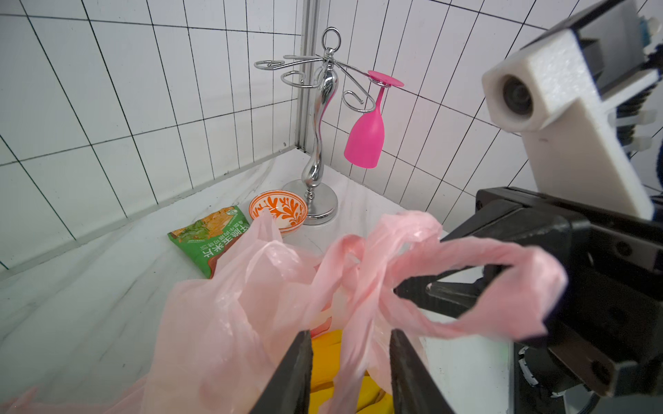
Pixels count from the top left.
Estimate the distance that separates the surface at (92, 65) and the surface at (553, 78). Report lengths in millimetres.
544 millimetres.
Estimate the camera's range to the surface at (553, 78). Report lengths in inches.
3.6 inches.
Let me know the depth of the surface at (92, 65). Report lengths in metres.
0.347 metres.
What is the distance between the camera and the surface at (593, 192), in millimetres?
112 millimetres.
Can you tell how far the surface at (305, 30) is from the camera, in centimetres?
64.3 centimetres.
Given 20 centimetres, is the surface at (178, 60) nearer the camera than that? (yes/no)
No.
